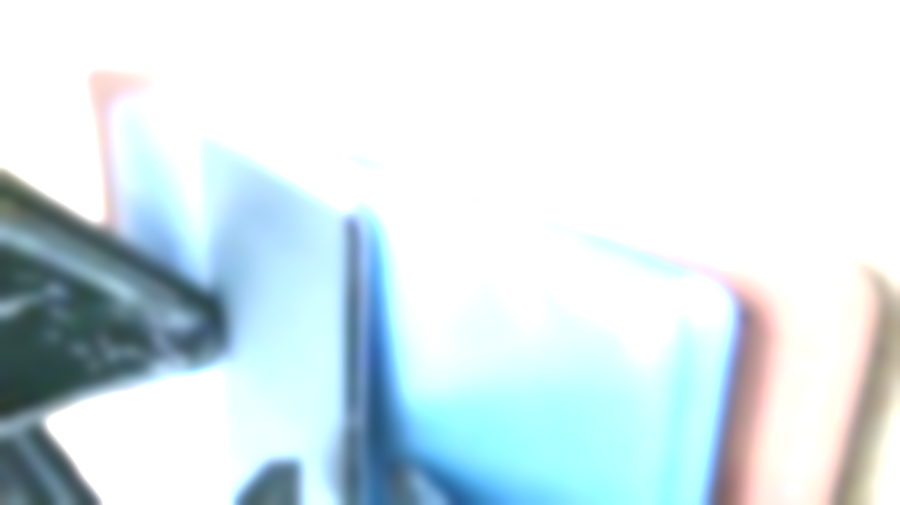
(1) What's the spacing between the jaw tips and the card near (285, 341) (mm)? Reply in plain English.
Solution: The separation between the fingertips and the card near (285, 341) measures 28 millimeters.
